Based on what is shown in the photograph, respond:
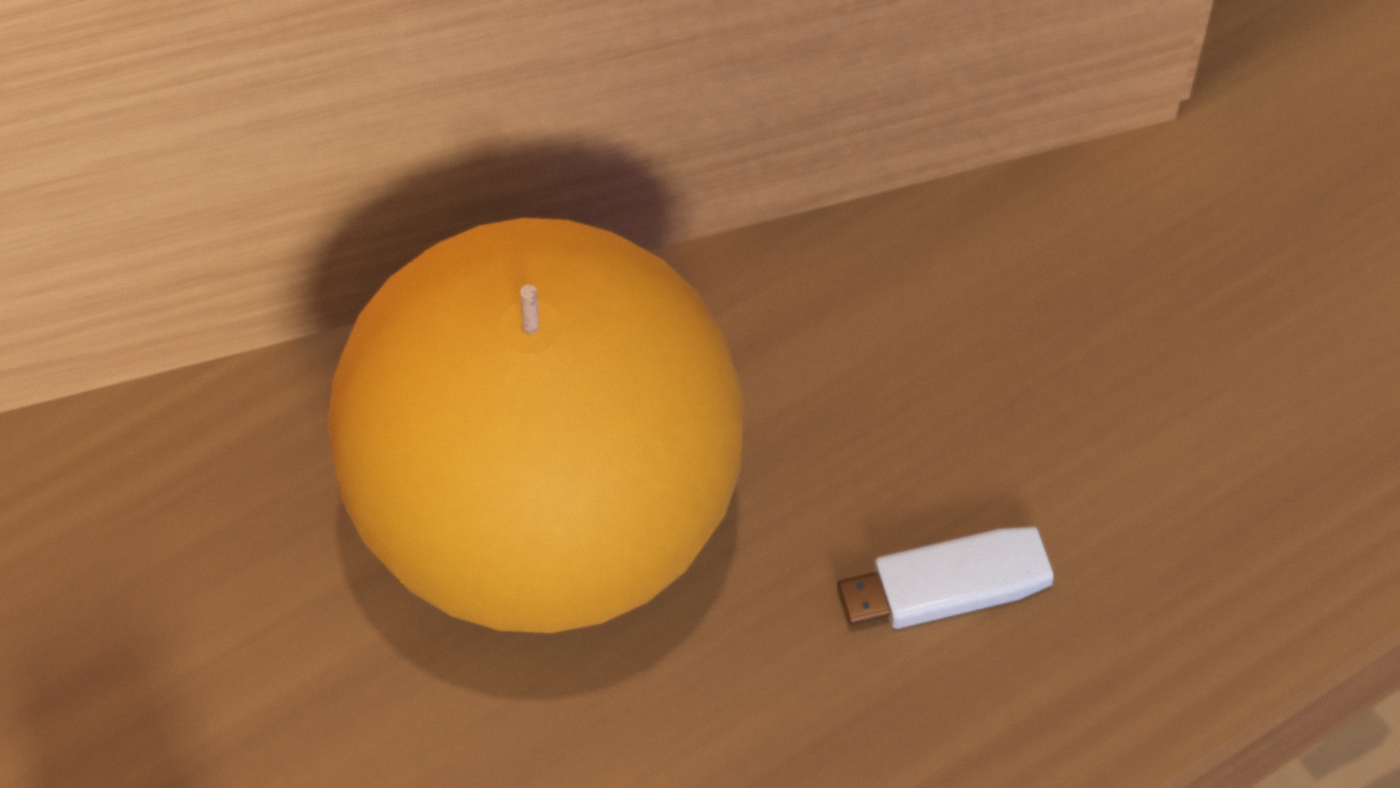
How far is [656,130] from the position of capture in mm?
544

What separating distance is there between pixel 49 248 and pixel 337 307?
0.059m

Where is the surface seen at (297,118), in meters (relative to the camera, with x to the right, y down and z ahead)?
(-0.063, -0.043, 0.511)

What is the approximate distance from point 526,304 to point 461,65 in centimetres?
4.7

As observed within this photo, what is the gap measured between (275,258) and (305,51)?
56 millimetres

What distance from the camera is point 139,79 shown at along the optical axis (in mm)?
491

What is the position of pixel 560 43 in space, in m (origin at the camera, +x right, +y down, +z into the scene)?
(-0.022, -0.056, 0.515)

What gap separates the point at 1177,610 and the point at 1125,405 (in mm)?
40

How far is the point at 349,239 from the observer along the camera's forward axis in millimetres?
545

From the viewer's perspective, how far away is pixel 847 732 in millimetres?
530

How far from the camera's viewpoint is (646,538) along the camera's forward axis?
0.500 m

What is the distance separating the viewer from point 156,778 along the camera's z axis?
20.66 inches

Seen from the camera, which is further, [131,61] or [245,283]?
[245,283]

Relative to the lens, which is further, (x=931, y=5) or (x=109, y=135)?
(x=931, y=5)

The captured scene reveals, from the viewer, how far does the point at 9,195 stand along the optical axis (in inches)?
19.91

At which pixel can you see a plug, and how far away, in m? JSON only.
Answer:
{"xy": [948, 578], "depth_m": 0.538}

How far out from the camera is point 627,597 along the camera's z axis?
20.09 inches
